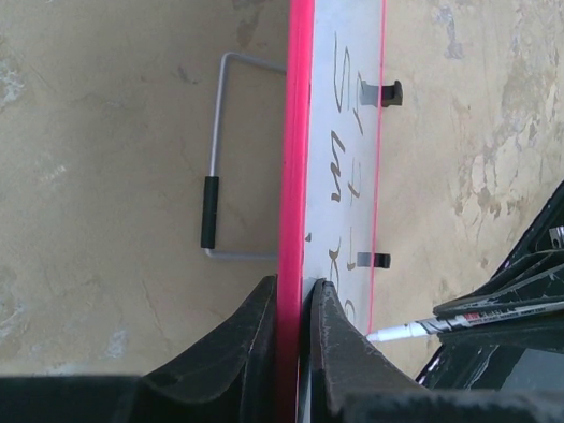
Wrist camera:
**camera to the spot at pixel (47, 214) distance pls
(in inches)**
11.8 in

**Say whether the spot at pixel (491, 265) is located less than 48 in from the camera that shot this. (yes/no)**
yes

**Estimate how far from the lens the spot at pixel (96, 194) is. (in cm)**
31.2 cm

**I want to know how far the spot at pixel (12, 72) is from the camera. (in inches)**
11.3 in

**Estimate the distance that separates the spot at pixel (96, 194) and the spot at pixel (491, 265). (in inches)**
17.2 in

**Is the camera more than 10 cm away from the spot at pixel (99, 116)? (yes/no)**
yes

